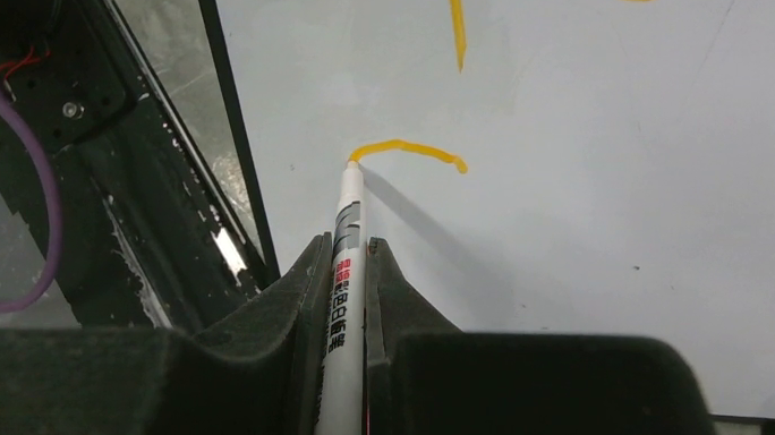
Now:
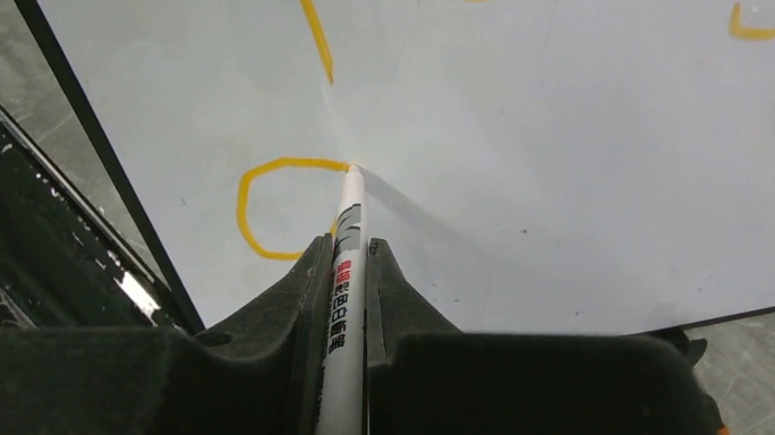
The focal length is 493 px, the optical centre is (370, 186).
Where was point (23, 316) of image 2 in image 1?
[128, 250]
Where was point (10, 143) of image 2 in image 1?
[147, 92]
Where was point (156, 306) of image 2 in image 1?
[244, 266]
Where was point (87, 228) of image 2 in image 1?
[197, 180]
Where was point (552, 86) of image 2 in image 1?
[701, 109]
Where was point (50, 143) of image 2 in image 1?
[180, 97]
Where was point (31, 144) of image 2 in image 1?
[163, 96]
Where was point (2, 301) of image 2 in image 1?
[114, 232]
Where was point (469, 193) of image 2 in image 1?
[581, 211]
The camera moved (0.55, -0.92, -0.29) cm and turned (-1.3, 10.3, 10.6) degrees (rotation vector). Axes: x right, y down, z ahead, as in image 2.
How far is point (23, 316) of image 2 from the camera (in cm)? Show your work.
In image 1: (128, 250)
Lens distortion: small
Without the rotation = (128, 250) rotated by (1.3, -10.3, -10.6) degrees = (25, 302)
Shift in y = 302 − 316 = -14 px
Pixels from centre = 302 − 186 = 116 px
Depth = (focal length × move down − pixels from centre × move ahead) ÷ shift = (493 × (-0.92) − 116 × (-0.29)) ÷ (-14) = (-453.56 − (-33.64)) ÷ (-14) = -419.92 ÷ (-14) = 30.0 cm
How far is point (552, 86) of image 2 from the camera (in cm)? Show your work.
In image 1: (701, 109)
Lens distortion: small
Without the rotation = (701, 109) rotated by (1.3, -10.3, -10.6) degrees = (568, 58)
Shift in y = 58 − 86 = -28 px
Pixels from centre = 58 − 186 = -128 px
Depth = (focal length × move down − pixels from centre × move ahead) ÷ shift = (493 × (-0.92) − (-128) × (-0.29)) ÷ (-28) = (-453.56 − 37.12) ÷ (-28) = -490.68 ÷ (-28) = 17.5 cm
